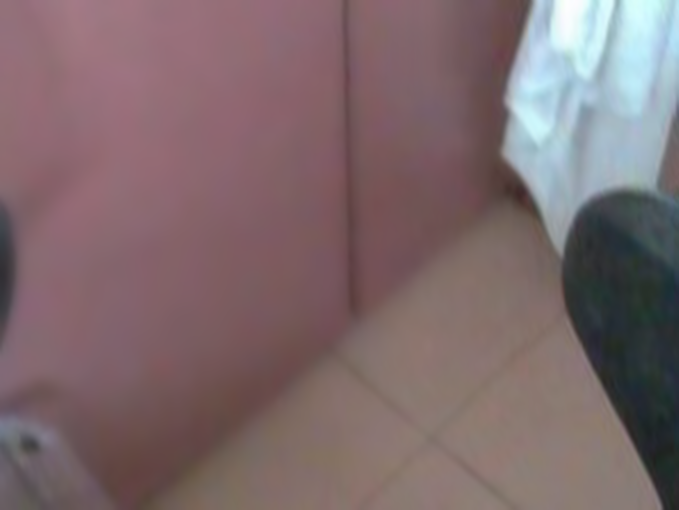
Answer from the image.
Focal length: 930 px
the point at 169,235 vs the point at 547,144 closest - the point at 169,235
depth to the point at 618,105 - 0.767 metres
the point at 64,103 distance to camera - 0.499 metres
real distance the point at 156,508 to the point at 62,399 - 0.246 metres
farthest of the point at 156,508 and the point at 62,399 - the point at 156,508
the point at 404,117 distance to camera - 0.806 metres
